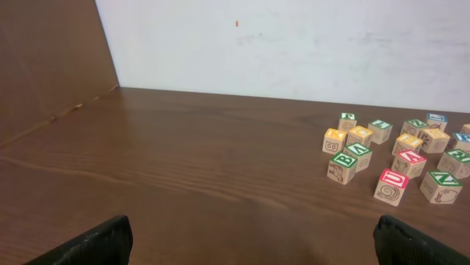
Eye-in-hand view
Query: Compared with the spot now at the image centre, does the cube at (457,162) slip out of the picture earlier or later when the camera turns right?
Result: later
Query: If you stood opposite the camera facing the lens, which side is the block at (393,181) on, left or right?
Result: left
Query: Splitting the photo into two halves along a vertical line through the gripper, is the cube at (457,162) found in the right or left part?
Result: right
